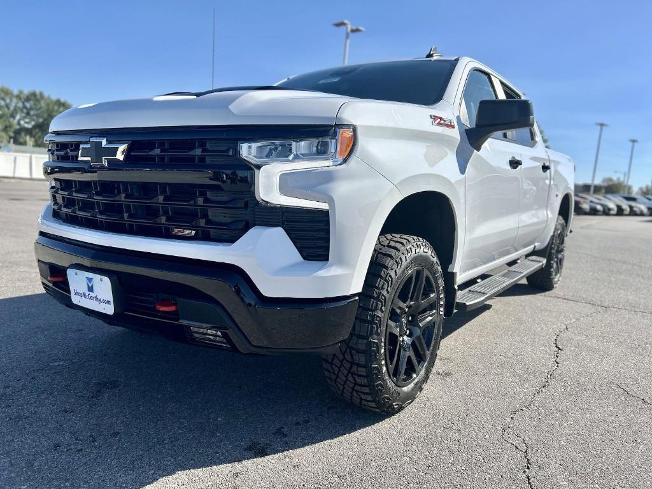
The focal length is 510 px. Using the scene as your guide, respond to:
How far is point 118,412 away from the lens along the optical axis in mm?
2438

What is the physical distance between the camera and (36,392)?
2584mm

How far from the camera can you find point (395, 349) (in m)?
2.51

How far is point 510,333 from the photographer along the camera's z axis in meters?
3.99

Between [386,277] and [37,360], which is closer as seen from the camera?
[386,277]

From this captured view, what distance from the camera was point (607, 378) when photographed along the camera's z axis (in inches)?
124

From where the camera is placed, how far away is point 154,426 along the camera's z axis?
2332 millimetres

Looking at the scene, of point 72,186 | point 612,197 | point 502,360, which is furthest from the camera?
point 612,197

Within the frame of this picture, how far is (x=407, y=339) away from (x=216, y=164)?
50.4 inches

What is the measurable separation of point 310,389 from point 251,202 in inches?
49.9

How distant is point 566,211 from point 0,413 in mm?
5676

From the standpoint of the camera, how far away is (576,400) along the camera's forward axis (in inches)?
111

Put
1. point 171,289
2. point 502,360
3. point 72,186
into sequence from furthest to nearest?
point 502,360 → point 72,186 → point 171,289

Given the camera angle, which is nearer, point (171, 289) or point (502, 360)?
point (171, 289)

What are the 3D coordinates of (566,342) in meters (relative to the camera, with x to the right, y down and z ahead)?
(1.78, 0.73, 3.81)

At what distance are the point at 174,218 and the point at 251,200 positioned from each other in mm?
391

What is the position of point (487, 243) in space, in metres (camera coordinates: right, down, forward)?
(1.08, -0.01, 3.45)

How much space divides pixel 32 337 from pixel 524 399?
3.02m

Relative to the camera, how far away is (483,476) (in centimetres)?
208

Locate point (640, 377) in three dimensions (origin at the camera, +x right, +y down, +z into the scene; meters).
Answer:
(1.95, 0.83, 3.19)

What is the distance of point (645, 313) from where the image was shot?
4820 mm

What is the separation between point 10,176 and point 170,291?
3170cm

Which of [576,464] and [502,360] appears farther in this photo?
[502,360]
